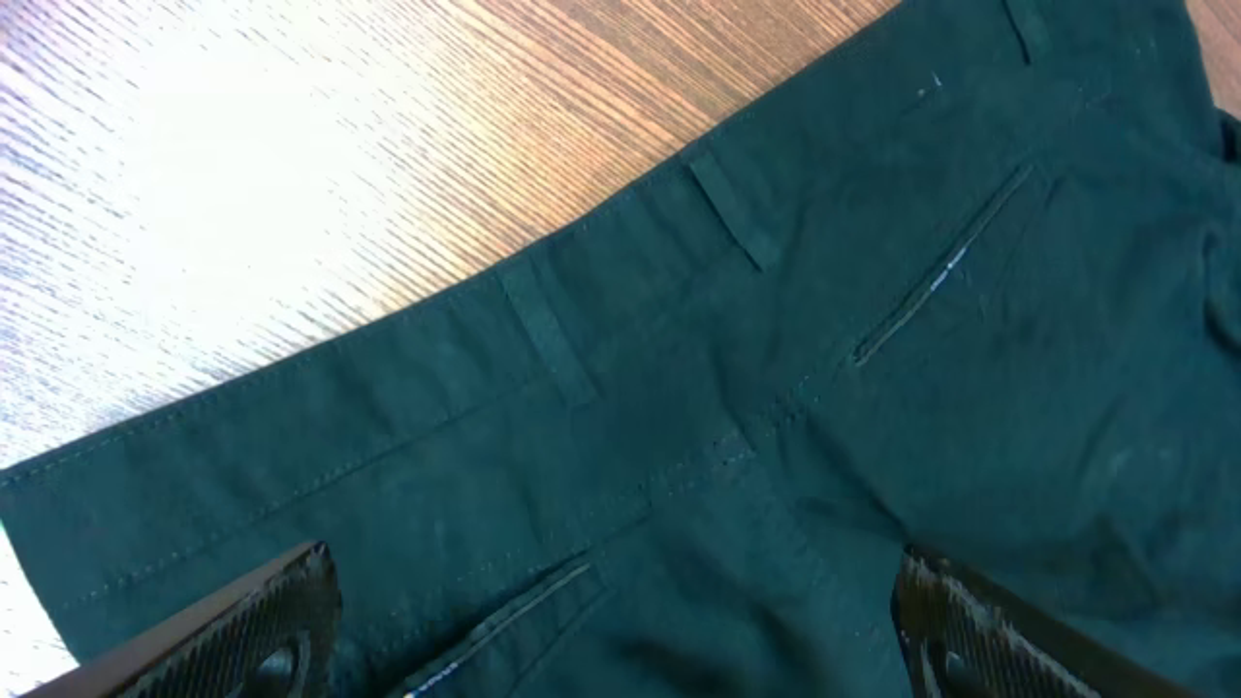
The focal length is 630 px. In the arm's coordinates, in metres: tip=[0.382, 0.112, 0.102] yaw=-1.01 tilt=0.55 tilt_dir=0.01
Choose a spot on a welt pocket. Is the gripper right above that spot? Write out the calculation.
Welt pocket: at (943, 270)
Going straight down, the gripper lands at: (511, 455)
Offset right in the image ~ 0.175 m
Offset up in the image ~ 0.068 m
Image right, in the arm's axes = (cos(yaw), sin(yaw)) = (cos(-1.01), sin(-1.01)) = (0.532, -0.847)
Image up, in the arm's axes = (-sin(yaw), cos(yaw)) = (0.847, 0.532)
Move = offset right * image right + offset up * image up = 0.175 * (0.532, -0.847) + 0.068 * (0.847, 0.532) = (0.151, -0.112) m
New position = tip + move = (0.382, 0.112) + (0.151, -0.112) = (0.533, 0.000) m
Distance to move = sqrt(0.151**2 + (-0.112)**2) = 0.188 m
Lined up (within 0.02 m)? 0.188 >= 0.02, so no
